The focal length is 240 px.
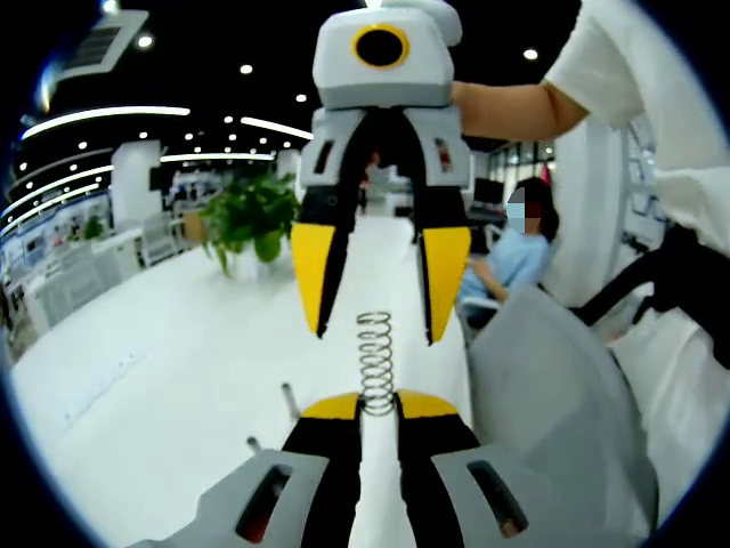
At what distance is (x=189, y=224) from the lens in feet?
9.86

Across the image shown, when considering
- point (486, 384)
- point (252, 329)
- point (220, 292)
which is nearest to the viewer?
point (486, 384)

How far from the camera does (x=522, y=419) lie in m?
0.21

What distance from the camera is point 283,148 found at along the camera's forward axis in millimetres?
5149

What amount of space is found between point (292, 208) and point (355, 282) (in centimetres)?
26.1

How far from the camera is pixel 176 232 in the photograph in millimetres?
2237

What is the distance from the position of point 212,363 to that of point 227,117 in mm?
5450

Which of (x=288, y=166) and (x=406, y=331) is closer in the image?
(x=406, y=331)

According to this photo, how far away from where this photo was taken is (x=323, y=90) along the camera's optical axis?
10.1 centimetres

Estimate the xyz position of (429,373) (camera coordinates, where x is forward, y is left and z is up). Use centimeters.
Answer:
(33.7, -8.6, -14.2)

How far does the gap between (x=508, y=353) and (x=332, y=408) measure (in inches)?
11.54

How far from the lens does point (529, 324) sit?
27.7 cm

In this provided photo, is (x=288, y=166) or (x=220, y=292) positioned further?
(x=288, y=166)

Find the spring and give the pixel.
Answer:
[374, 360]

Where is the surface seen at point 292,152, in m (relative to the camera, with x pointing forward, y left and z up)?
(5.209, 1.988, 3.160)

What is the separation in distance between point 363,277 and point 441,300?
22.90 inches

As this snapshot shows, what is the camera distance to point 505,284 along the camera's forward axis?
93.0 cm

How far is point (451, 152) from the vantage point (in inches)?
4.12
